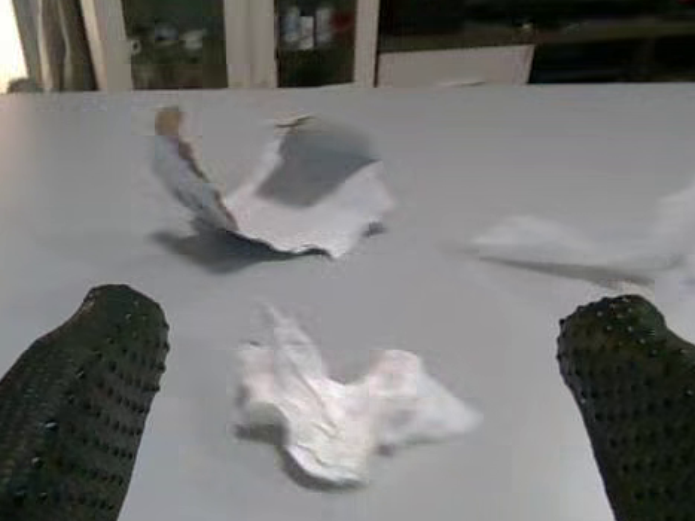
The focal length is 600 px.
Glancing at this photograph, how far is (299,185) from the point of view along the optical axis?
44.0cm

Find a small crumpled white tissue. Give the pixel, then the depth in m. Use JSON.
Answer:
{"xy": [343, 404], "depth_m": 0.235}

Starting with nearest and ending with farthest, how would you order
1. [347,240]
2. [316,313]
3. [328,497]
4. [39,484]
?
[39,484]
[328,497]
[316,313]
[347,240]

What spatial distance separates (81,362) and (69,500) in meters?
0.015

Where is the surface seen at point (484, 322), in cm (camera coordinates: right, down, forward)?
(7.2, 3.3, 32.0)

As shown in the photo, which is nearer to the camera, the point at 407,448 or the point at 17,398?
the point at 17,398

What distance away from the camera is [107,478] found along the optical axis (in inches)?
3.00

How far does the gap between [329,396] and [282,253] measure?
159mm

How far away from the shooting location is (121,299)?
0.091m

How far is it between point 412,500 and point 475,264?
190 millimetres

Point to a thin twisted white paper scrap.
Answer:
(619, 241)

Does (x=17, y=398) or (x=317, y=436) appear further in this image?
(x=317, y=436)

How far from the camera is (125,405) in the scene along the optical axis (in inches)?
3.25

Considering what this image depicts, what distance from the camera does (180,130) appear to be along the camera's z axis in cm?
32.7

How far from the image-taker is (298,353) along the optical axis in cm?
23.7

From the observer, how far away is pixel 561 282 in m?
0.361

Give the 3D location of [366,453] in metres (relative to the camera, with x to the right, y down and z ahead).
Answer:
(0.007, 0.072, 0.225)

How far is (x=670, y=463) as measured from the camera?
0.077 meters

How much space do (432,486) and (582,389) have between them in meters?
0.137
